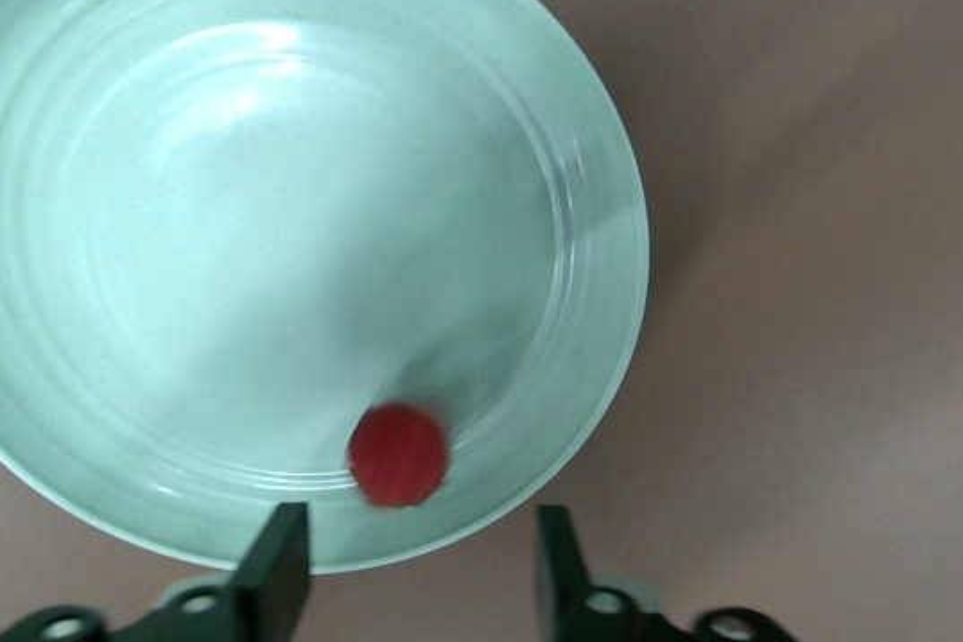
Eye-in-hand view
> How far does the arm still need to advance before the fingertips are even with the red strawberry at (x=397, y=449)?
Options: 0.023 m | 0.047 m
0.047 m
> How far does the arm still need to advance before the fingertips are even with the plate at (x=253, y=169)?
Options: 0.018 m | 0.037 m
0.037 m
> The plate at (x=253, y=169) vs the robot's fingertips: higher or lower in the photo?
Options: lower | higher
higher
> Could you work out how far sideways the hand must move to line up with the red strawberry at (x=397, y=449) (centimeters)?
left: 1.0 cm
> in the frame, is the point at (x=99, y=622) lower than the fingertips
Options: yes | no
yes
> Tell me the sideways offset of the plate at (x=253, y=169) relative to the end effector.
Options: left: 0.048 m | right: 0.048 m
left: 0.048 m
